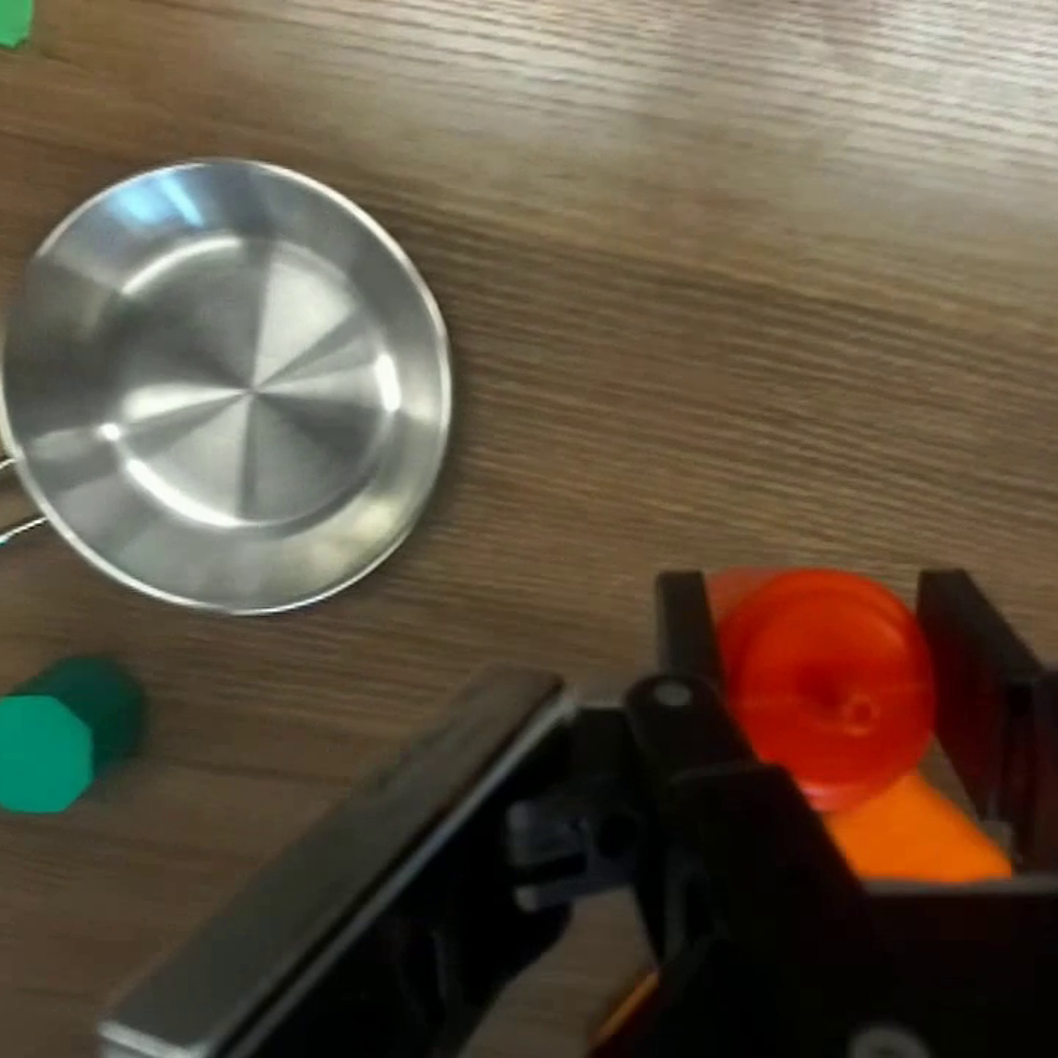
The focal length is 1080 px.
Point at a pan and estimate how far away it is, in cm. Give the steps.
Location: (227, 354)
Edges: (133, 588), (154, 171)
Size in pixels = sqrt((154 - 133)**2 + (588 - 171)**2) = 418 px
Real size ~ 13.0 cm
Distance from the camera = focal length * real size / size in pixels = 1080 * 13.0 / 418 = 33.6 cm
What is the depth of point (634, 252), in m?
0.347
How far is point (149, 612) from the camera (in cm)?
37.1
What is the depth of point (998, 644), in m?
0.137
